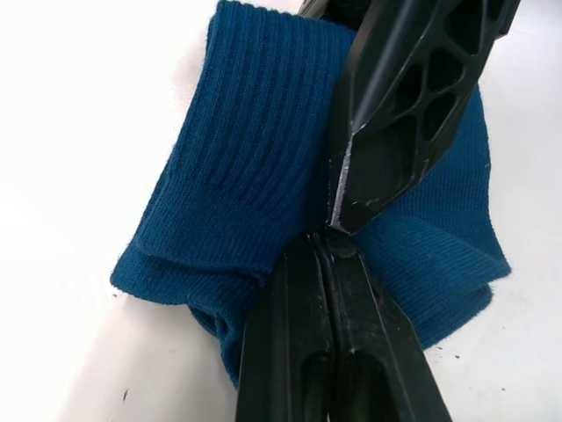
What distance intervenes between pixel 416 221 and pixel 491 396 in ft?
0.191

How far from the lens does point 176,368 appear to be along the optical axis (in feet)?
0.298

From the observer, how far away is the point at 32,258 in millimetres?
108

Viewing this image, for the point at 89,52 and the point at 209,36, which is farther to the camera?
the point at 89,52

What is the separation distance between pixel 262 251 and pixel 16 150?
0.373 feet

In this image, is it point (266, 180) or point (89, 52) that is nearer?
point (266, 180)

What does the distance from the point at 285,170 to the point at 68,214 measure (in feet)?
0.262

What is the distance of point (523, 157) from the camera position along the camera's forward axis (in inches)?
4.85

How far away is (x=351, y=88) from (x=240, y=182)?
0.033m

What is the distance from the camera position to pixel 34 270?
0.106 meters

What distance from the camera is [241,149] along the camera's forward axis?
8.1 centimetres

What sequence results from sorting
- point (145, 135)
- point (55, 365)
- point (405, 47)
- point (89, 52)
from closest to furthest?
1. point (405, 47)
2. point (55, 365)
3. point (145, 135)
4. point (89, 52)

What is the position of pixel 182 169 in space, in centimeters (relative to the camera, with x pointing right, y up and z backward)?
(-2.2, 0.9, -7.8)

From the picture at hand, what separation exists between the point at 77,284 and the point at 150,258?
0.042 meters

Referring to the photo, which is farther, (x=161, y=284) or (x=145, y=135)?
(x=145, y=135)

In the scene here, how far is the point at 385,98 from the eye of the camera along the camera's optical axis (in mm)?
75

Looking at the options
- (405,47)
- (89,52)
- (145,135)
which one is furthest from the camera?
(89,52)

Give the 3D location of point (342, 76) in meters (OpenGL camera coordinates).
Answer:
(0.015, 0.032, -0.081)

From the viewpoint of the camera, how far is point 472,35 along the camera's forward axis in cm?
7.3

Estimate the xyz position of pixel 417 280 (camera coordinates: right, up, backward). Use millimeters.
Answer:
(32, -16, -79)

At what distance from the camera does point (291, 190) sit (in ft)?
0.282

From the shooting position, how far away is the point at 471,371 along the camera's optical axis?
0.103m

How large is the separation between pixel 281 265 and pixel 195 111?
0.040 meters
